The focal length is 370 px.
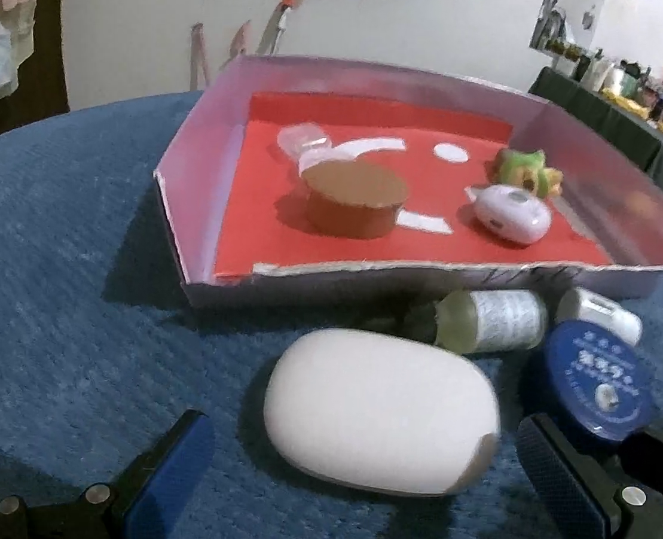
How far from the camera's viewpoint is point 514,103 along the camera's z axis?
0.32 meters

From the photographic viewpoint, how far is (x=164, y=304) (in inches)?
6.34

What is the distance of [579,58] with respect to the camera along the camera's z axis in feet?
3.44

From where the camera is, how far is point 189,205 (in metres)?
0.15

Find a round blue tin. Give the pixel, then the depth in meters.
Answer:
(600, 386), 0.118 meters

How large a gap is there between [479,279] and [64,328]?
194 mm

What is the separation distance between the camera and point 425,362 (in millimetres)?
125

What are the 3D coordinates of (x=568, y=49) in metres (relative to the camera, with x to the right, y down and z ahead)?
(0.921, -0.935, 1.074)

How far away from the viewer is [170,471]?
0.254 feet

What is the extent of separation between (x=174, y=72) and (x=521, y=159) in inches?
50.18

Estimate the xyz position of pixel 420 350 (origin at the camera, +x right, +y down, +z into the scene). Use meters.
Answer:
(0.033, 0.029, 0.130)

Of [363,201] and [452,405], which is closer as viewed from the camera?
[452,405]

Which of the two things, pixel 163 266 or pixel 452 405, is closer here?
pixel 452 405

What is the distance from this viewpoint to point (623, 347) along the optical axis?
0.442 feet

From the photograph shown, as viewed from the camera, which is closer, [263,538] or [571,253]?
[263,538]

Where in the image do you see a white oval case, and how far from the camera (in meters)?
(382, 410), 0.109 meters

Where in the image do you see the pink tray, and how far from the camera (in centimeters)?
[307,291], 14.2 centimeters

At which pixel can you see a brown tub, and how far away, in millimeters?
(355, 198), 189 millimeters

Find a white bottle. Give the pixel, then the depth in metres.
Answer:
(600, 311), 0.151 metres

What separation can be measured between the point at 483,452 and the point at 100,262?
204 millimetres

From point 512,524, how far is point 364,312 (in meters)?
0.11

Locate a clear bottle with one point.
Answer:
(486,320)

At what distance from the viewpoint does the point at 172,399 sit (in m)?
0.13
